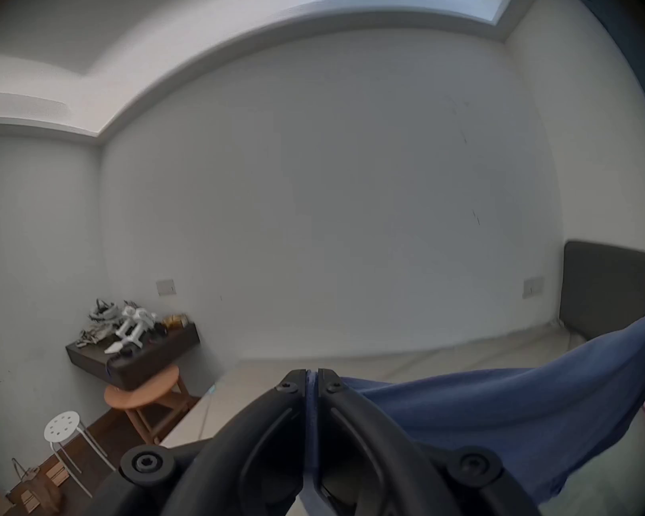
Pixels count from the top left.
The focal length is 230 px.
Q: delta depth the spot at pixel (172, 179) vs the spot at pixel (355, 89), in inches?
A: 7.8
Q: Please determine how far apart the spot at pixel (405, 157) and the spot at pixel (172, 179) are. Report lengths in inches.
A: 51.3
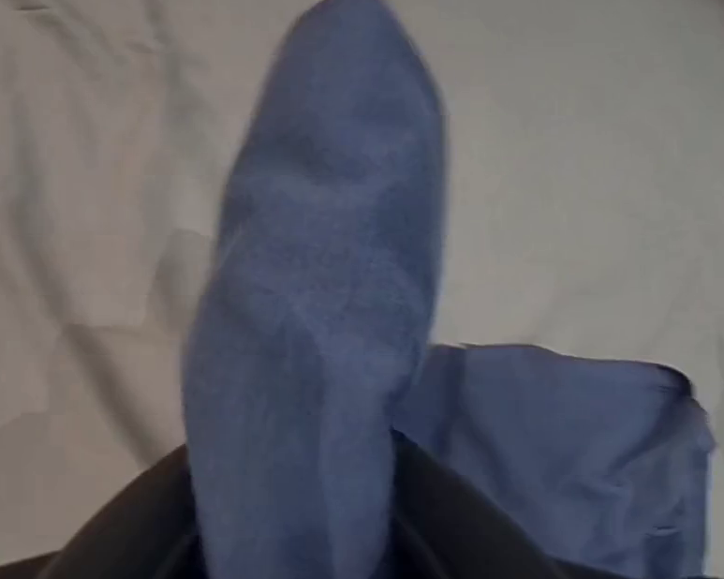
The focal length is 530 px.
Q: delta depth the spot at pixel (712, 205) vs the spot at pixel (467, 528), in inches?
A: 15.8
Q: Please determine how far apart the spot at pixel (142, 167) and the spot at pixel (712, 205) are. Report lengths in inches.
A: 20.9
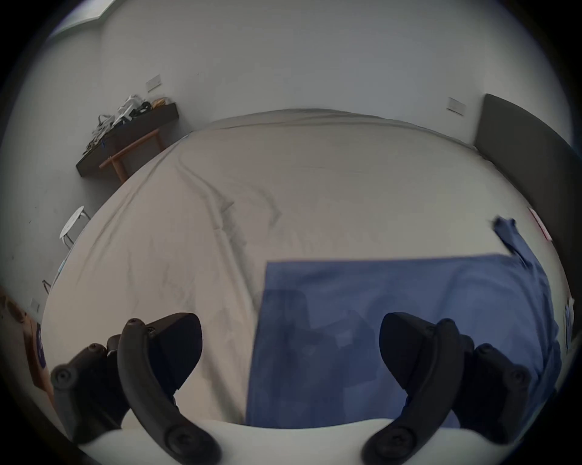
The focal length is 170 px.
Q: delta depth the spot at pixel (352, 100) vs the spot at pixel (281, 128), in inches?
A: 8.0
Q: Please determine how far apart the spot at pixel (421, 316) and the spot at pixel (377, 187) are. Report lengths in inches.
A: 9.1
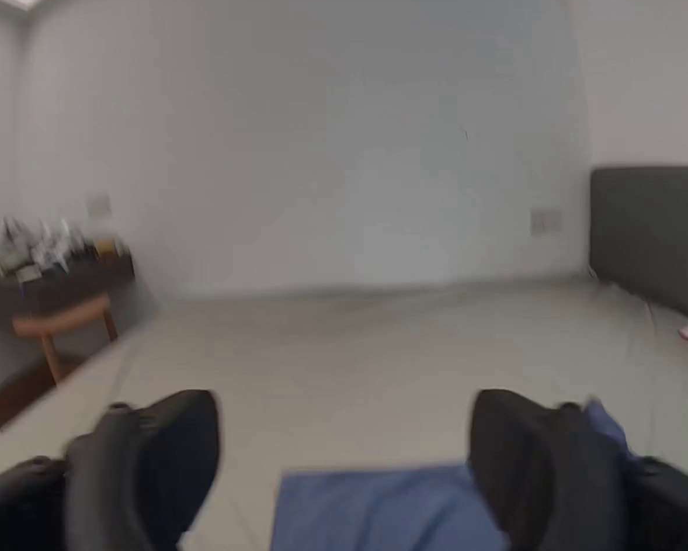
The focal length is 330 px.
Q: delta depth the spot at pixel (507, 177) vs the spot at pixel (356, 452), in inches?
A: 28.9
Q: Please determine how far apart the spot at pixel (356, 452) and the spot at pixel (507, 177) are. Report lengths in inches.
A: 49.6
